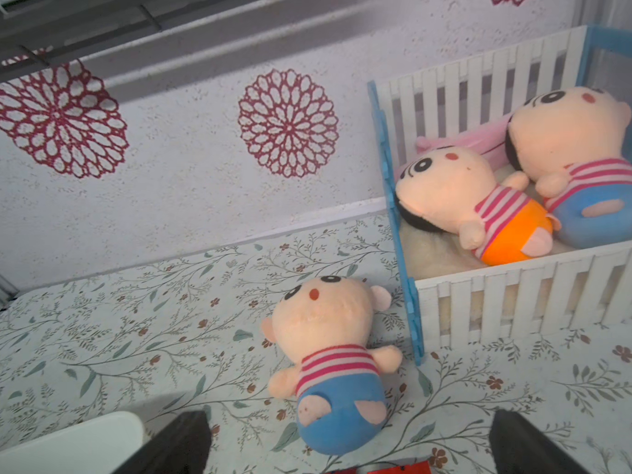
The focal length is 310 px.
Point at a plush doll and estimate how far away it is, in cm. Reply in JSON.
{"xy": [317, 326], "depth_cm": 30.6}
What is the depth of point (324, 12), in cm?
44.2
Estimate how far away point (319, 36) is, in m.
0.46
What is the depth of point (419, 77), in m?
0.42
